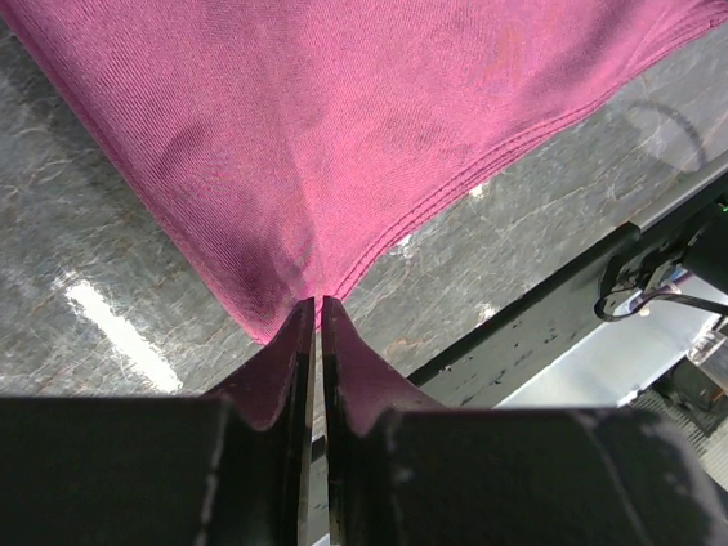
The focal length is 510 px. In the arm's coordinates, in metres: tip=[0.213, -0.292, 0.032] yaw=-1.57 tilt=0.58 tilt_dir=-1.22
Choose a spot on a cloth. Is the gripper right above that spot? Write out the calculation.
Cloth: at (296, 97)
Where the gripper would land: (288, 276)
Error right in the image: about 0.007 m
Error up in the image: about 0.056 m
Image right, in the arm's axes = (cos(yaw), sin(yaw)) = (cos(-1.57), sin(-1.57)) = (0.001, -1.000)
Image up, in the arm's axes = (-sin(yaw), cos(yaw)) = (1.000, 0.001)
Move = error right * image right + error up * image up = 0.007 * (0.001, -1.000) + 0.056 * (1.000, 0.001) = (0.056, -0.007) m
Target = tip + move = (0.213, -0.292) + (0.056, -0.007) = (0.269, -0.299) m
Length of the move = sqrt(0.056^2 + (-0.007)^2) = 0.056 m
Lined up (within 0.02 m)? 0.056 >= 0.02, so no
